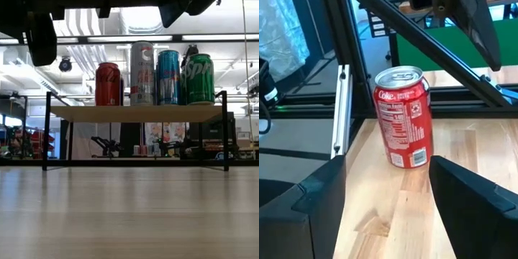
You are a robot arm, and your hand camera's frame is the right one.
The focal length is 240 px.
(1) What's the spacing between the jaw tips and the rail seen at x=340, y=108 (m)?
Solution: 0.273 m
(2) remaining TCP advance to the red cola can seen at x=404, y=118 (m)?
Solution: 0.149 m
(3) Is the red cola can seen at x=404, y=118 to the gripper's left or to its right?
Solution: Right
